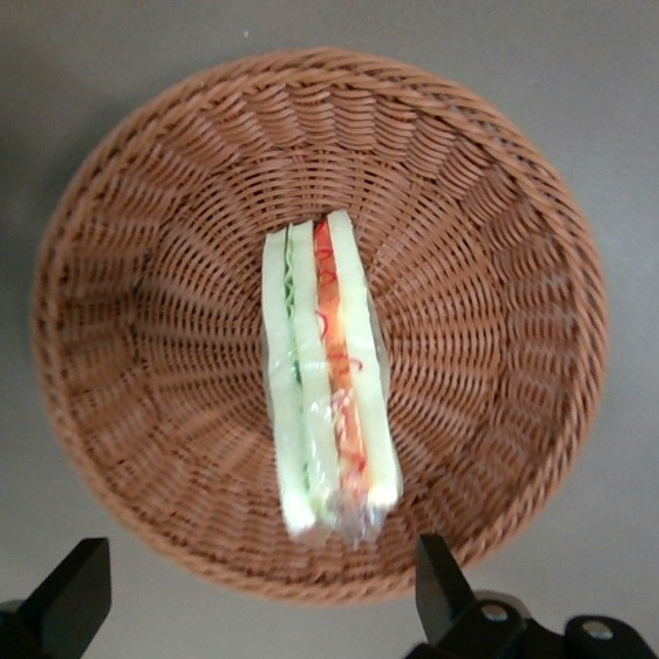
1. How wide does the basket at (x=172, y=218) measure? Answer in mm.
My estimate is 287 mm.
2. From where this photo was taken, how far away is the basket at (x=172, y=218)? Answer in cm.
Close to 29.5 cm.
